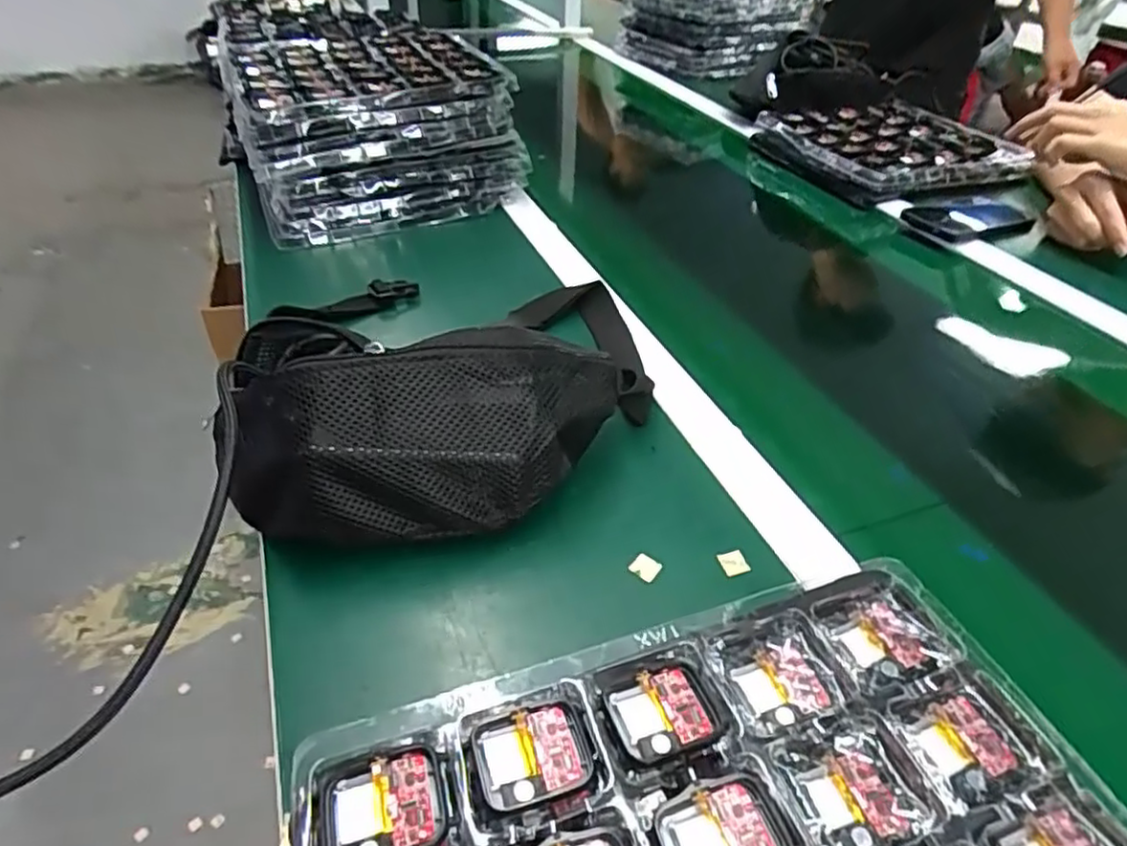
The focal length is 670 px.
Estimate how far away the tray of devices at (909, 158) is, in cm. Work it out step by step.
Opposite edges: (750, 137), (1033, 160)
True size ≈ 41.0 cm
Size in pixels = √((1033 − 750)² + (160 − 137)²) = 284 px
Depth = focal length × true size / size in pixels = 670 × 41.0 / 284 = 96.7 cm
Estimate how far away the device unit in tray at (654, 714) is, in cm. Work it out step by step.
Opposite edges: (639, 672), (675, 753)
True size ≈ 3.6 cm
Size in pixels = √((675 − 639)² + (753 − 672)²) = 89 px
Depth = focal length × true size / size in pixels = 670 × 3.6 / 89 = 27.1 cm
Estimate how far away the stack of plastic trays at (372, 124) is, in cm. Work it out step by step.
Opposite edges: (231, 122), (514, 124)
True size ≈ 35.4 cm
Size in pixels = √((514 − 231)² + (124 − 122)²) = 283 px
Depth = focal length × true size / size in pixels = 670 × 35.4 / 283 = 83.8 cm
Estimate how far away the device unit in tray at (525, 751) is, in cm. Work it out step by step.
Opposite edges: (478, 776), (585, 740)
True size ≈ 4.3 cm
Size in pixels = √((585 − 478)² + (776 − 740)²) = 113 px
Depth = focal length × true size / size in pixels = 670 × 4.3 / 113 = 25.5 cm
